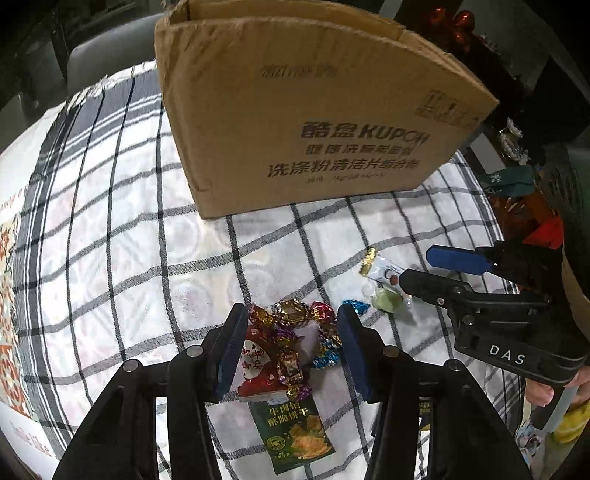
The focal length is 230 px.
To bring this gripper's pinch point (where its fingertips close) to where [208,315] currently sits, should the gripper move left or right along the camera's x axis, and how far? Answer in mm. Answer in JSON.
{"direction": "left", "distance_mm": 63}

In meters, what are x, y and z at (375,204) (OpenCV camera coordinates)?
(0.085, -0.048, 0.219)

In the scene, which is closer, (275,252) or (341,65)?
(341,65)

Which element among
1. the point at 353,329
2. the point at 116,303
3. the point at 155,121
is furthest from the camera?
the point at 155,121

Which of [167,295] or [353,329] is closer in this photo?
[353,329]

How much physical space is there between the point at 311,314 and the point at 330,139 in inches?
4.73

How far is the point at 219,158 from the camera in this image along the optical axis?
11.3 cm

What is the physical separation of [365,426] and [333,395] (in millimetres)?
48

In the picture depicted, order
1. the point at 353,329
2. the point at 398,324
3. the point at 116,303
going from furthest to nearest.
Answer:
the point at 398,324 > the point at 116,303 > the point at 353,329

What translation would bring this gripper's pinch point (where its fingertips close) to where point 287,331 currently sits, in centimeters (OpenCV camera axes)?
(-0.4, 2.4, 2.7)

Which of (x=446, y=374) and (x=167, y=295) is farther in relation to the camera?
(x=167, y=295)

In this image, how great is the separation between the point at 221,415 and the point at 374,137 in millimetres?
226

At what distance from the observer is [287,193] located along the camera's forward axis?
0.172 meters

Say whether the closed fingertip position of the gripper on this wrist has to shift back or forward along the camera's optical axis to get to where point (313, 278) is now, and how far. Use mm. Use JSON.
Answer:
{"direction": "forward", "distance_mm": 51}

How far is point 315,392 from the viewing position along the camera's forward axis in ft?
0.497

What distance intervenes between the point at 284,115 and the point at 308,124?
0.016 m

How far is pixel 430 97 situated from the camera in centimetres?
9.3

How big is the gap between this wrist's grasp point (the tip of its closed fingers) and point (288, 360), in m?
0.040

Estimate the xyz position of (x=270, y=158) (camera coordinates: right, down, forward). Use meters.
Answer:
(-0.013, -0.055, 0.126)

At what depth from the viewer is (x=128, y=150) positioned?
19.1 centimetres

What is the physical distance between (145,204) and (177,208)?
3.6cm

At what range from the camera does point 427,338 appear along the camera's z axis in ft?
0.595

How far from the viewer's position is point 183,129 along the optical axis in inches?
3.37

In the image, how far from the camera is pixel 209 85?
0.224 feet

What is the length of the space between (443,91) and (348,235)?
145 mm

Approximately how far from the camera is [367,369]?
7.1cm

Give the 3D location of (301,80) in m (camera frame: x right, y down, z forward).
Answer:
(0.004, -0.074, 0.078)
